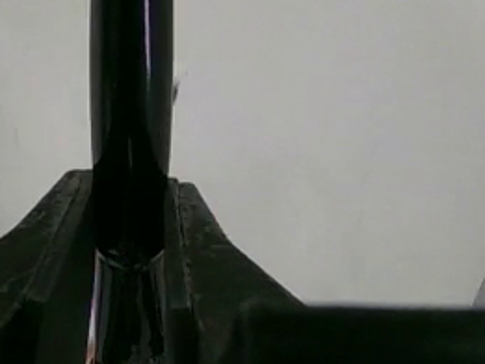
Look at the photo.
Prompt: Of pixel (43,355) and pixel (153,158), which sits deeper in the scene?
Response: Pixel (153,158).

Prompt: Under 7.6 cm from the camera, pixel (136,10)? Yes or no?
Response: No.

Prompt: What depth does the camera see pixel (201,261) at?
Response: ~10 cm.

Prompt: Compute the norm of the vector from pixel (136,10) to pixel (413,249).
Response: ~65 cm.

Prompt: What's the camera's distance to pixel (333,34)?
Response: ~56 cm.

